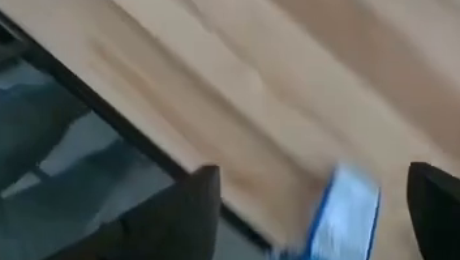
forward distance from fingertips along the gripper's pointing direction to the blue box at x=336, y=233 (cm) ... 14.2
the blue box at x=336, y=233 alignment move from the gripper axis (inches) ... right 1.3, down 4.8
